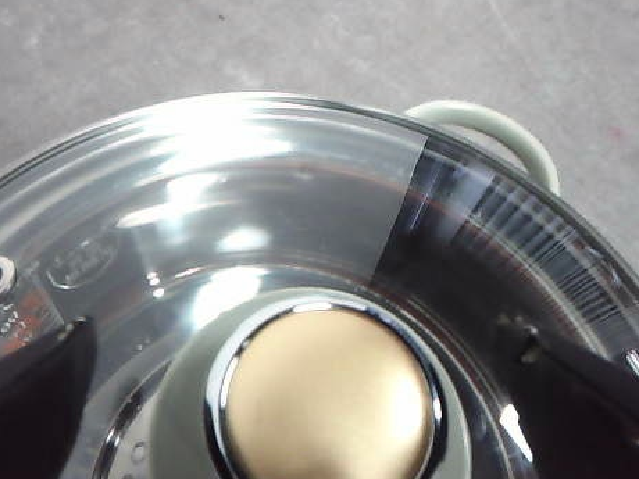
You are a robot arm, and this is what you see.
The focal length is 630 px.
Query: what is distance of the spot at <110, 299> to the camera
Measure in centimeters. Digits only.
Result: 23.4
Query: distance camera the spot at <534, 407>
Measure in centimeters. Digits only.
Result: 11.9
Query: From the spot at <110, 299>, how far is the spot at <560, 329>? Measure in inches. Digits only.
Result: 6.3
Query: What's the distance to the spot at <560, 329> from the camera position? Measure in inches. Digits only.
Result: 8.8
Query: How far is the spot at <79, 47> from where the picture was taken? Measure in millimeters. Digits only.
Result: 401
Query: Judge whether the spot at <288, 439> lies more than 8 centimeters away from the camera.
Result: yes
